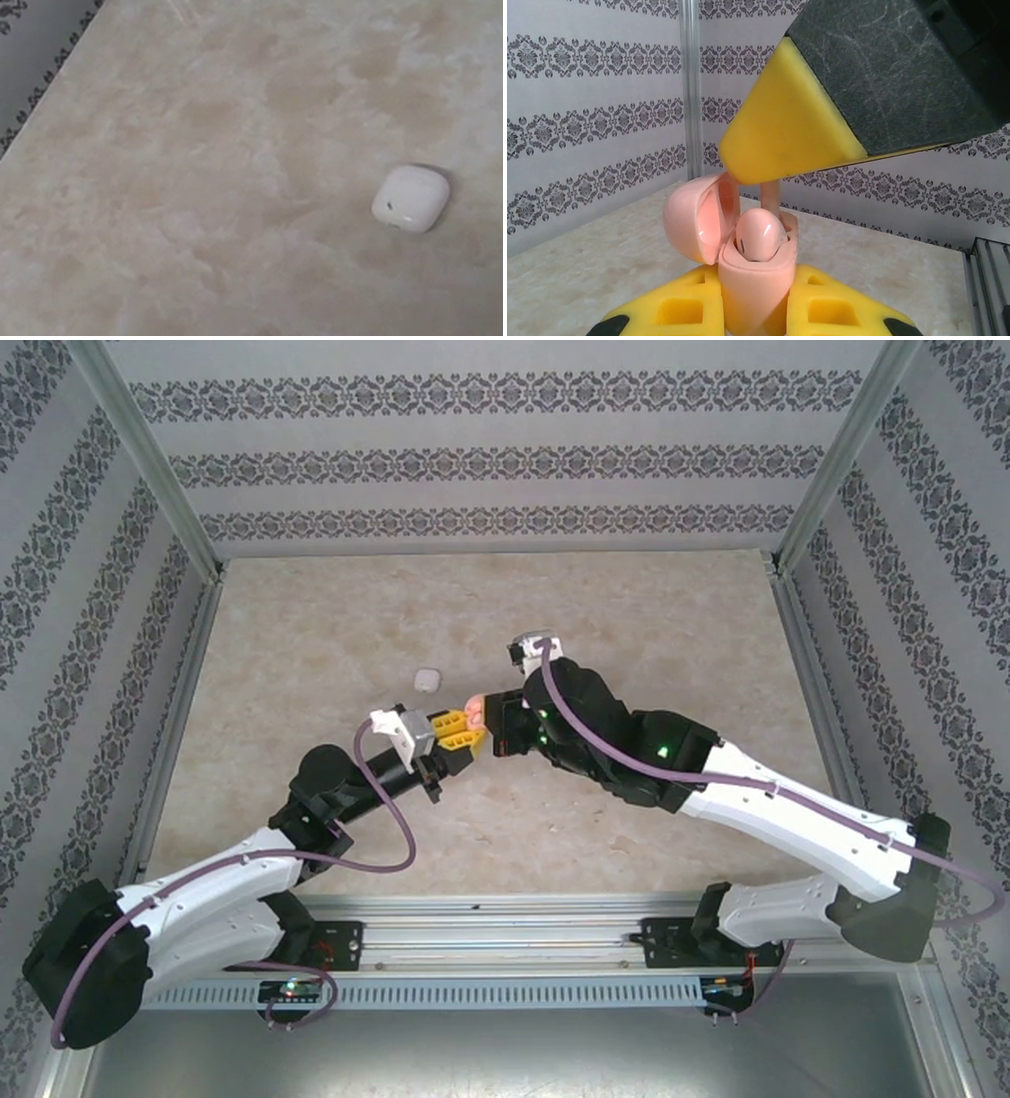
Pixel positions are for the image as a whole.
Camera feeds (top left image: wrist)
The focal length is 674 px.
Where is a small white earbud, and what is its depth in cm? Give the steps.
Position in the image: (410, 198)
Endpoints: (400, 229), (424, 165)
Size in the image = √((424 − 400)² + (229 − 165)²) = 68 px
Real size ≈ 4.7 cm
Distance = focal length × real size ÷ size in the image = 674 × 4.7 ÷ 68 = 46.6 cm
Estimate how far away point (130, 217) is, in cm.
56.4
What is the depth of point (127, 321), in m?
0.51
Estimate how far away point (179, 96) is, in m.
0.61
